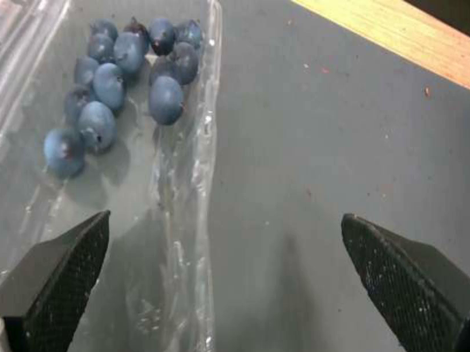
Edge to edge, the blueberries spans 19 mm.
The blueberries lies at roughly 167 mm from the camera.
